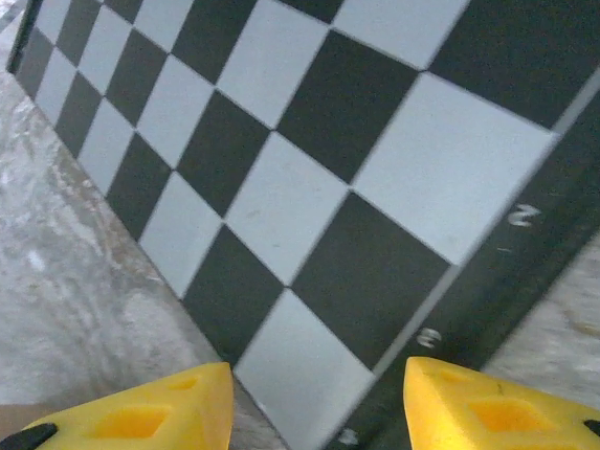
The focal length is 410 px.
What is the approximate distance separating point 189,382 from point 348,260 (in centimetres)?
6.1

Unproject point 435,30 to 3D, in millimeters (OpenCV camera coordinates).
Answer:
(38, -55, 115)

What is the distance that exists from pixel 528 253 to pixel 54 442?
0.102 meters

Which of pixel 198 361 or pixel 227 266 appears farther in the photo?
pixel 198 361

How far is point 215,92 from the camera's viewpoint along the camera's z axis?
16.8 cm

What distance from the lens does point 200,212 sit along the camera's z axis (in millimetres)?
167

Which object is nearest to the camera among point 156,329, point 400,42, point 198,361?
point 400,42

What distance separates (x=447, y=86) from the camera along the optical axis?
0.365 feet

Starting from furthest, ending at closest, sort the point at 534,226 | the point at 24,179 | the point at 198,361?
the point at 24,179
the point at 198,361
the point at 534,226

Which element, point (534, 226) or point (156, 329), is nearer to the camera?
point (534, 226)

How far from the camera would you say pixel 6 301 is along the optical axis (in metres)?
0.371

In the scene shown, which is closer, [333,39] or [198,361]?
[333,39]

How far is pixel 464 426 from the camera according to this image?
61mm

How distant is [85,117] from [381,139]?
0.606 feet

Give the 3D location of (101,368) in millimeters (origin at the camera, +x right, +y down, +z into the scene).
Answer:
(-132, 95, 273)

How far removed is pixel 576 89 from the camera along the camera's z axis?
0.093 metres

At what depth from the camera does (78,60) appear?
0.798 ft

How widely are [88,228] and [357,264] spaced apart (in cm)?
24.4

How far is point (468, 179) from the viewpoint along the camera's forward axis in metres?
0.106

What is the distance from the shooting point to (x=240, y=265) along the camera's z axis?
0.152 meters

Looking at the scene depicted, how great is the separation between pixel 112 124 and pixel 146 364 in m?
0.139

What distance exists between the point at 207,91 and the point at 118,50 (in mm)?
81

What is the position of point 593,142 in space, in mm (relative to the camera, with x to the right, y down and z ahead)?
(67, -19, 90)
